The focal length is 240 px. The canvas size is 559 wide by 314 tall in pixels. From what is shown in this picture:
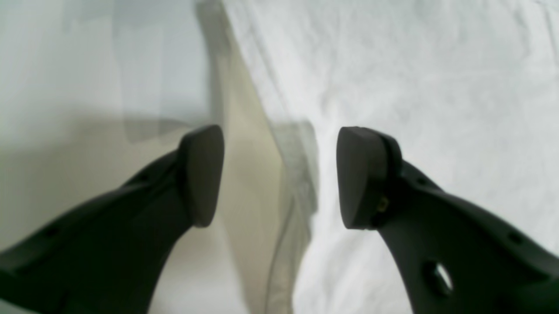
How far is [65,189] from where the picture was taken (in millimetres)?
118

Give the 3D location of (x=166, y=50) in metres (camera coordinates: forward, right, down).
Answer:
(0.131, -0.065, -0.060)

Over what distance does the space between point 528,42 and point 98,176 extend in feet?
0.989

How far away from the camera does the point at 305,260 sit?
132 mm

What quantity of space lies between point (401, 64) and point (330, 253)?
0.130 metres

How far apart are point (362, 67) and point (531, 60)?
0.138 metres

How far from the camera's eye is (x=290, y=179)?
0.134 m

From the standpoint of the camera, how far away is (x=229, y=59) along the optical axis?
136 mm

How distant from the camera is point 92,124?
122 millimetres

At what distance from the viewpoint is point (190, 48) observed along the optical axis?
133 millimetres

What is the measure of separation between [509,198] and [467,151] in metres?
0.045

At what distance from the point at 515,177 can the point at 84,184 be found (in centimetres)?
26.8

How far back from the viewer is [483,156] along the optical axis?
0.163 meters

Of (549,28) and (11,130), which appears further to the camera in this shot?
(549,28)

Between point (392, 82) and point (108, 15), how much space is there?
173mm

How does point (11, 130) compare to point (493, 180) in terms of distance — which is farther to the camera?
point (493, 180)

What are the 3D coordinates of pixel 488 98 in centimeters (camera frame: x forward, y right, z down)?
(16.7, 14.5, -4.4)

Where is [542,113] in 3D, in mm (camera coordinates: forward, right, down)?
(170, 190, -34)

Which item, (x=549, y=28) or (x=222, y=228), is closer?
(x=222, y=228)

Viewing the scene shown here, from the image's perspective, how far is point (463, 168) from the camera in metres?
0.160

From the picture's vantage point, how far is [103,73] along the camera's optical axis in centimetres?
12.5
